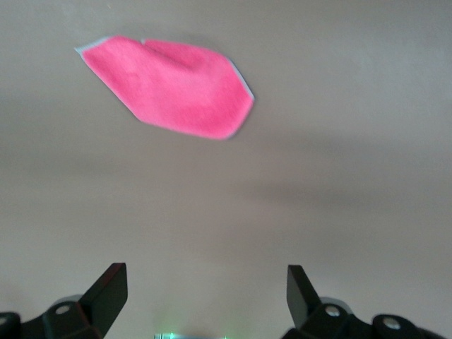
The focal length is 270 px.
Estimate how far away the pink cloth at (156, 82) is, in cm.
45.1
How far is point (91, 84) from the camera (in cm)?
46.3
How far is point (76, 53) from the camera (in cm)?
44.7
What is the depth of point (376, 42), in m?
0.452
